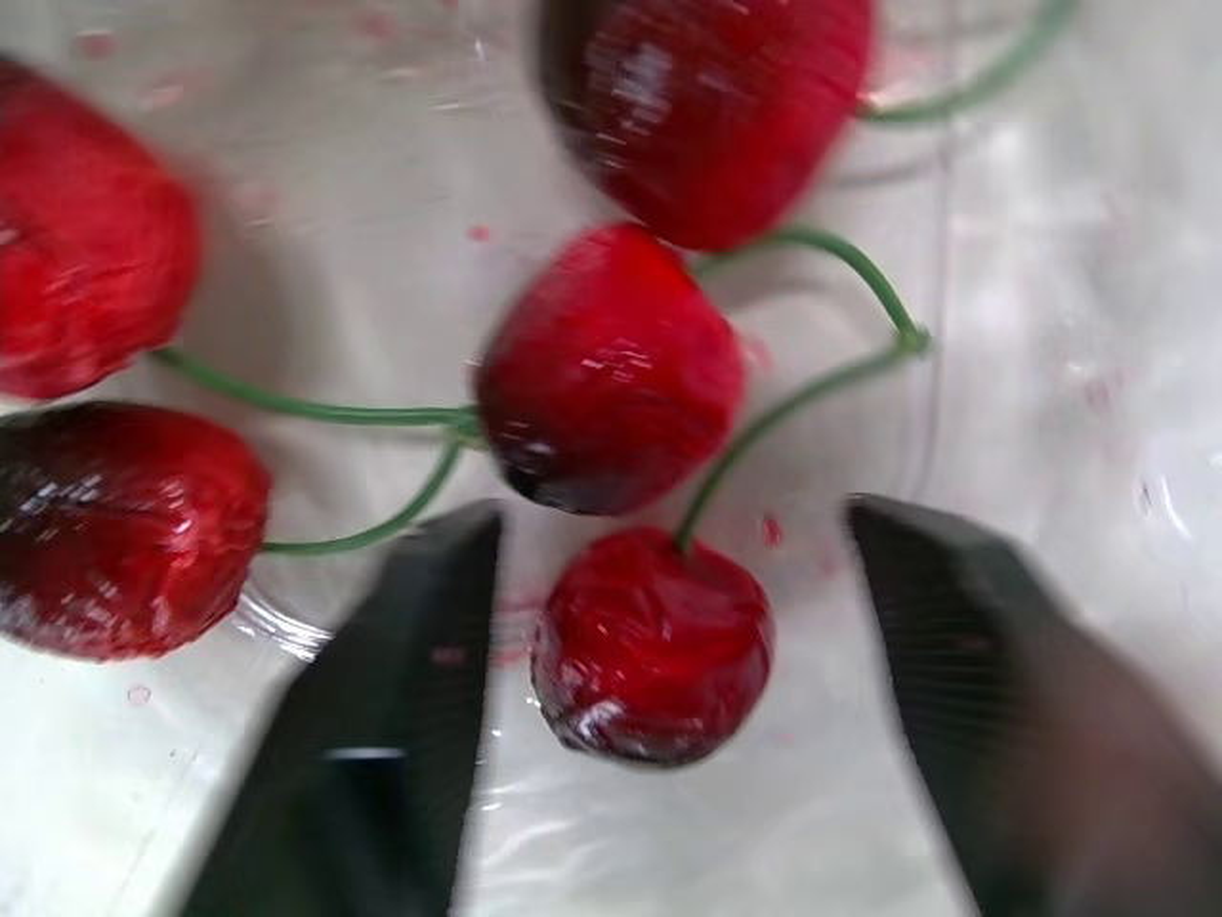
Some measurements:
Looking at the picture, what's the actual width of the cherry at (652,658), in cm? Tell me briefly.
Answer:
Around 3.2 centimetres across.
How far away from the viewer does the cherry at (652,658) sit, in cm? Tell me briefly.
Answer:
Approximately 9.5 centimetres.
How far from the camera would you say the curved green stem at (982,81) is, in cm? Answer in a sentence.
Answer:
The depth is 9.4 centimetres.
